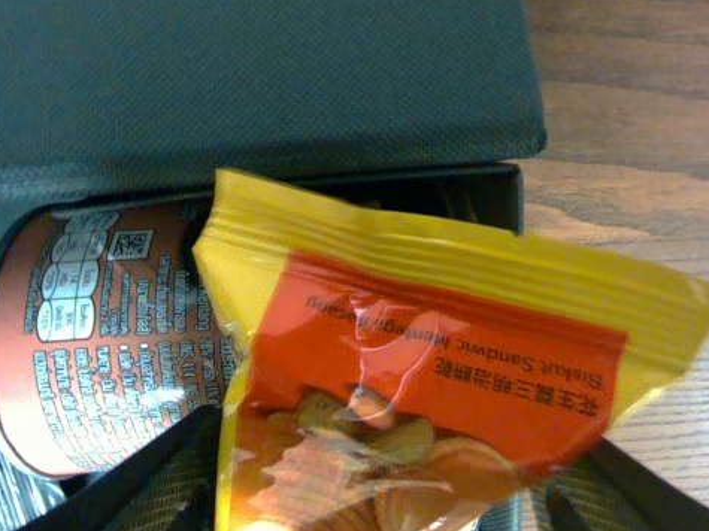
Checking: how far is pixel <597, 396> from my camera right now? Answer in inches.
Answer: About 2.6in
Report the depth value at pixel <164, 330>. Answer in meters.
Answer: About 0.094m
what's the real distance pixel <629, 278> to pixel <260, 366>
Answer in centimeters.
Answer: About 5.4cm
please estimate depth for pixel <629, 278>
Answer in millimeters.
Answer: About 65mm
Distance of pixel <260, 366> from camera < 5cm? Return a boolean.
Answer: False
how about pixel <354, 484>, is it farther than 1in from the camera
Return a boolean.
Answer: True
